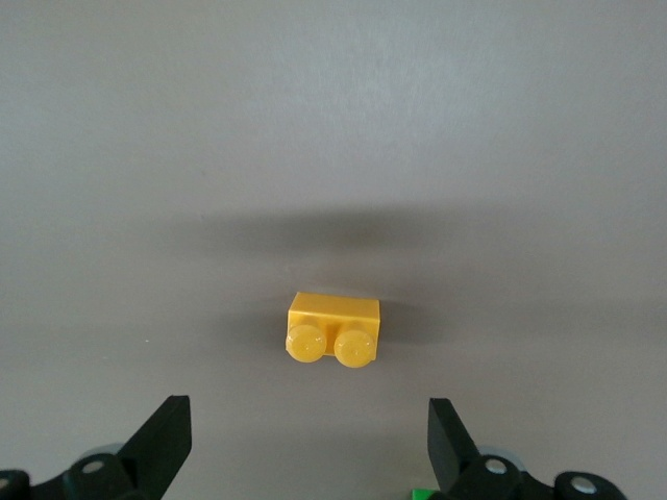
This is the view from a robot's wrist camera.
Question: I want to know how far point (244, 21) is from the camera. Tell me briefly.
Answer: The camera sees point (244, 21) at a depth of 10.3 in.

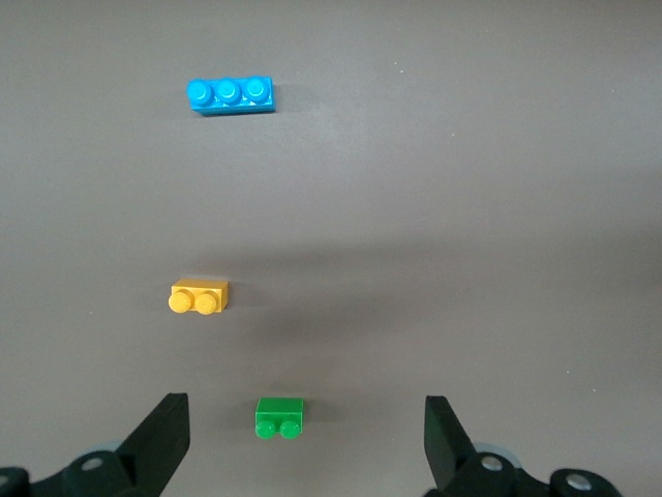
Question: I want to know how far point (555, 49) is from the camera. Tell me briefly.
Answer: The camera sees point (555, 49) at a depth of 19.6 in.

